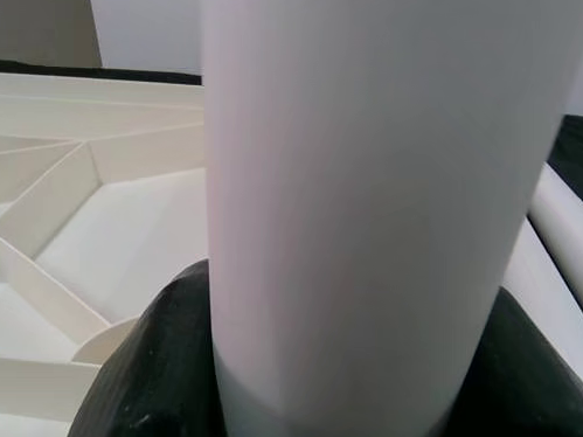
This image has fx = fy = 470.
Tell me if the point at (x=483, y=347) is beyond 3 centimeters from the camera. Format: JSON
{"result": true}
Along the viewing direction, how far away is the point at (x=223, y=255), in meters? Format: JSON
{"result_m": 0.056}
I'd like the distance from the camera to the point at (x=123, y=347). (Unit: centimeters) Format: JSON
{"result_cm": 6.2}
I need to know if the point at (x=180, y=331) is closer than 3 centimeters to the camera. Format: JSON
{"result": false}
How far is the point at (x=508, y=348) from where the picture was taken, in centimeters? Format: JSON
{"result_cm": 6.0}
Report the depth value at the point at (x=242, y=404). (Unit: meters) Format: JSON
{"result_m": 0.061}
